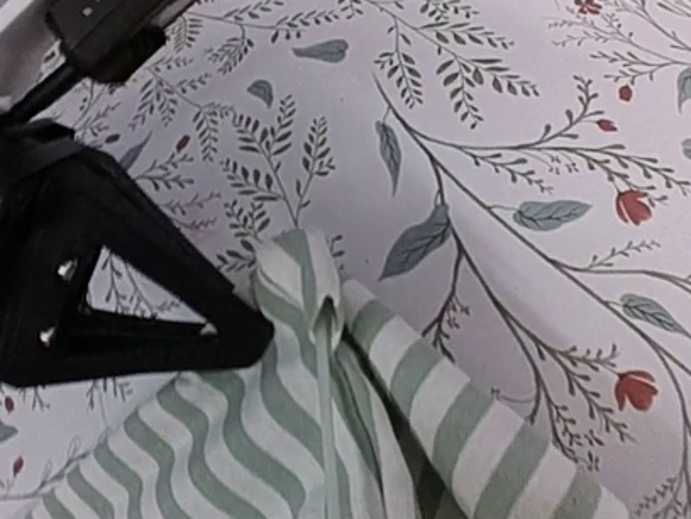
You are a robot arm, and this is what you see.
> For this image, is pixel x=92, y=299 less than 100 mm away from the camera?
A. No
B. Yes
A. No
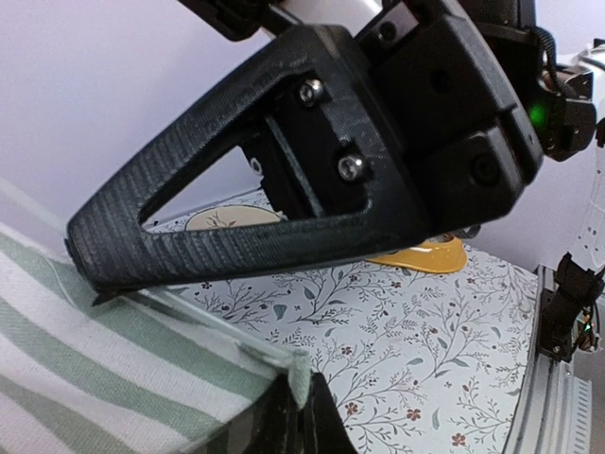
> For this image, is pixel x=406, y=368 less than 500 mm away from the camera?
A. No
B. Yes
B. Yes
